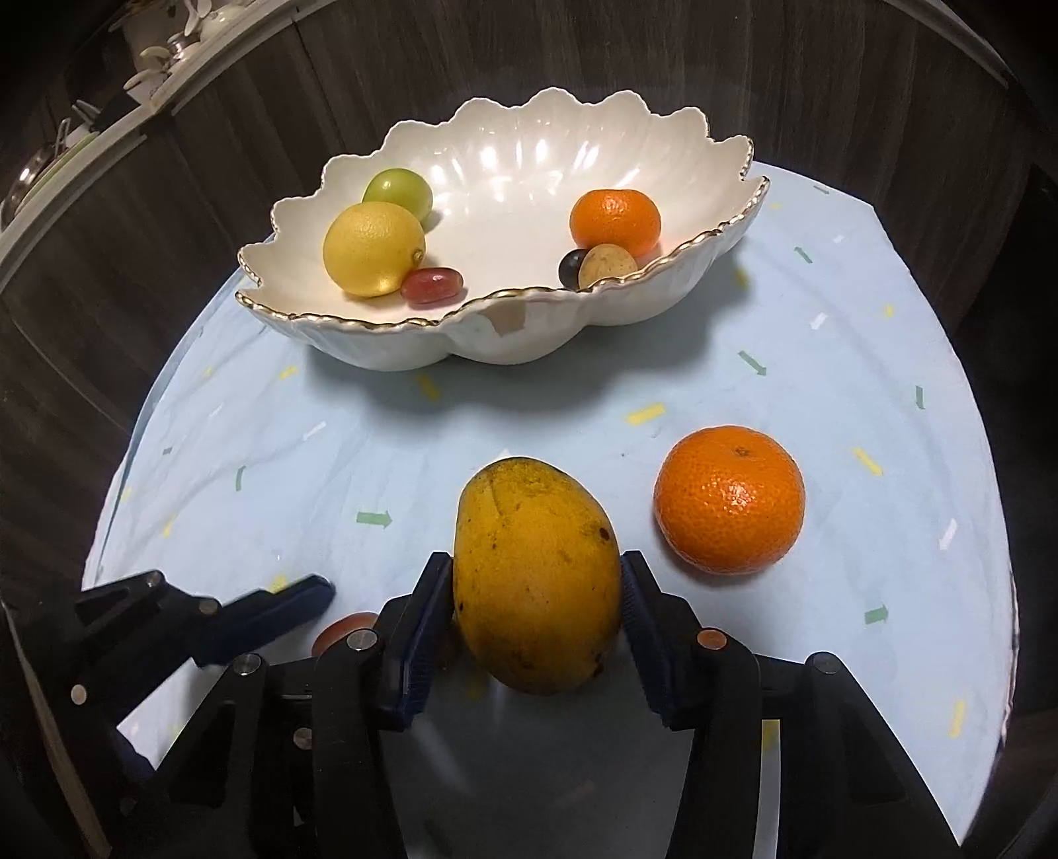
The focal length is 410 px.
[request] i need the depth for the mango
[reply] From the lens, the mango is about 10.0 cm away.
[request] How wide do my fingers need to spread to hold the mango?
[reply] The mango has a width of 4.5 cm.
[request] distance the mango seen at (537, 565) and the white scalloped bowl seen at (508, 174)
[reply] The mango seen at (537, 565) and the white scalloped bowl seen at (508, 174) sit about 28.4 cm from each other.
